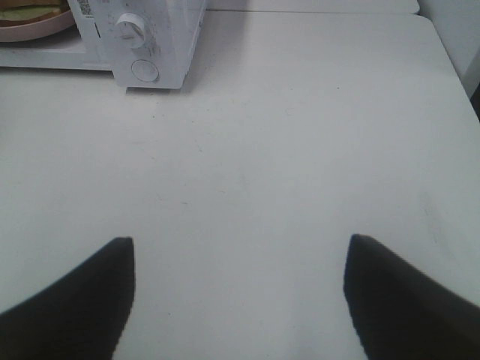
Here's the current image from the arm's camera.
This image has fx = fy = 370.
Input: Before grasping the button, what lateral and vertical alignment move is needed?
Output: 120 mm left and 12 mm up, roughly.
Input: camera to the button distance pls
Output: It's 506 mm away.
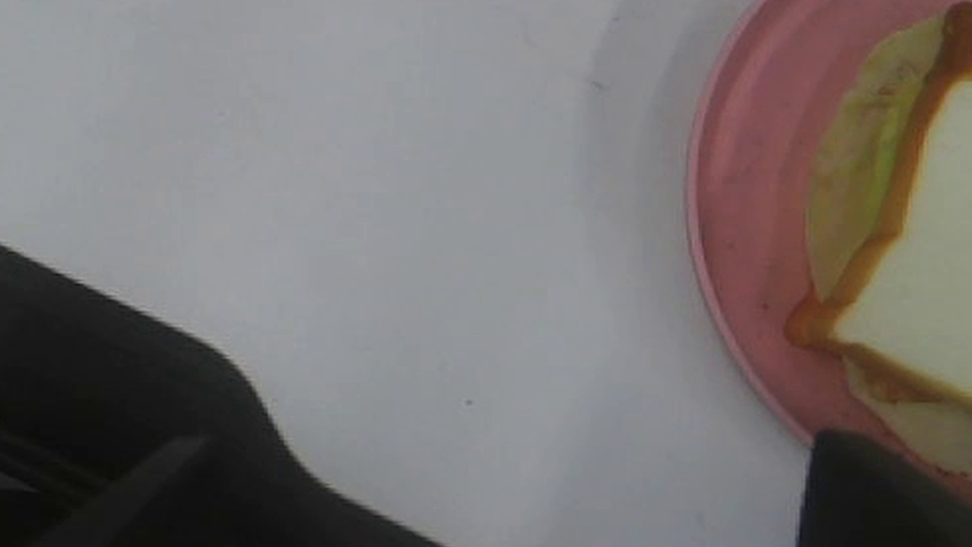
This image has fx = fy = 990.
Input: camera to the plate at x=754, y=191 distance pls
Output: It's 337 mm away.
